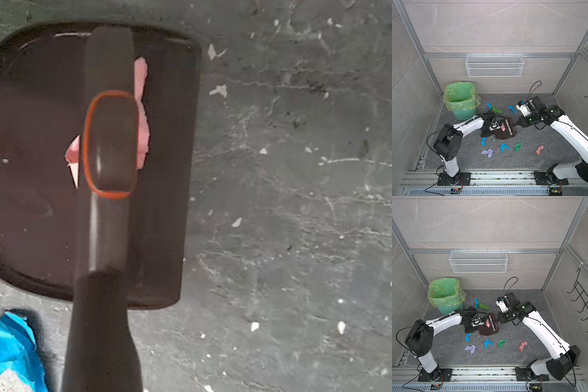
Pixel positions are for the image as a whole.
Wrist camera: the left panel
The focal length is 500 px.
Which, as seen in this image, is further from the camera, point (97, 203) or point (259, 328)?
point (259, 328)

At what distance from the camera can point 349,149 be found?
33.0cm

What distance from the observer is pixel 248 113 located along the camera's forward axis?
0.33 metres

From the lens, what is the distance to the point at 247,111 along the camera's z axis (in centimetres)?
33.3

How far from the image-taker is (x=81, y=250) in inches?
5.85

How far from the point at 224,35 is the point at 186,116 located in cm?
5.5

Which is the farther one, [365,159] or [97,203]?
[365,159]

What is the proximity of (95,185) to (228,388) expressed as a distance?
0.21 metres

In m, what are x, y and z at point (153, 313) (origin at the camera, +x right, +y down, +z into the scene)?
(-0.030, 0.073, 0.321)

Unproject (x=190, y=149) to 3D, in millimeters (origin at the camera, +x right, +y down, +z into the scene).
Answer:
(-7, -27, 329)

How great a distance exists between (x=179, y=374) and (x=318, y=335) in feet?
0.29

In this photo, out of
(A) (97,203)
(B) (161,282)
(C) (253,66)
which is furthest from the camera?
(C) (253,66)

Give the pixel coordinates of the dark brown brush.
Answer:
(99, 367)

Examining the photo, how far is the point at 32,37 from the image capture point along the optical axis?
31.9 centimetres

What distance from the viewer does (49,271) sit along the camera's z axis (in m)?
0.32

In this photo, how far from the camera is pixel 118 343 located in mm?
116

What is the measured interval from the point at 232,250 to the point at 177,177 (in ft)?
0.18

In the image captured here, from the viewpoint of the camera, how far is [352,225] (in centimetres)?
32.6
